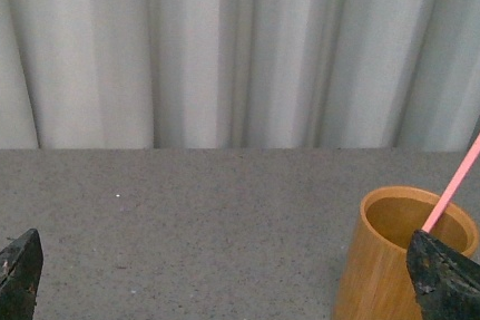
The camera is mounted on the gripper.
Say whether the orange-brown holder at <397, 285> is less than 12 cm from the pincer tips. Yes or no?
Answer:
No.
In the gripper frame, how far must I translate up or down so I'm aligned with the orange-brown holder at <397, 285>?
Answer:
Down by 7.0 in.
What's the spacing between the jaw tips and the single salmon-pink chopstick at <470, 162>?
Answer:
~12.3 in.
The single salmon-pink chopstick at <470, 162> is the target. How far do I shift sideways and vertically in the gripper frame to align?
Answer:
Right by 8.3 in; down by 4.3 in.
